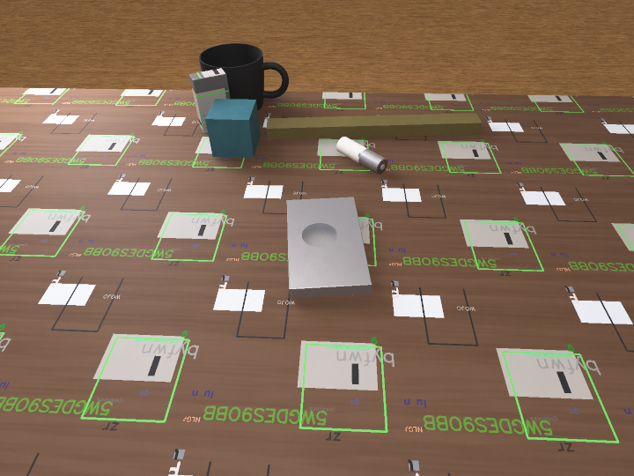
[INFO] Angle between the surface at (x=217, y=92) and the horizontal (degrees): 90 degrees
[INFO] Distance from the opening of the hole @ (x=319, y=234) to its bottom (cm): 0.7 cm
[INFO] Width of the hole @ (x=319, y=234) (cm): 3.6 cm
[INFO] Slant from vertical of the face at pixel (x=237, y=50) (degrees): 1 degree
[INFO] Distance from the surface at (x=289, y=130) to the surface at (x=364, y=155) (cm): 11.7 cm
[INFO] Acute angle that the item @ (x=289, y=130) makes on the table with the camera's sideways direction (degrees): 2 degrees
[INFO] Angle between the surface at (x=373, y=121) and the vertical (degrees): 89 degrees
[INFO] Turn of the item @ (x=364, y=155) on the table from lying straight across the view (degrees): 48 degrees
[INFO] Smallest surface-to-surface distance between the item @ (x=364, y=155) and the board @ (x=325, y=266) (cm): 6.2 cm
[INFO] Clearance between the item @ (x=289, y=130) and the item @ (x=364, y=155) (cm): 2.6 cm
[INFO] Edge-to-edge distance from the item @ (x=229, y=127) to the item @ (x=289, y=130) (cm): 1.1 cm
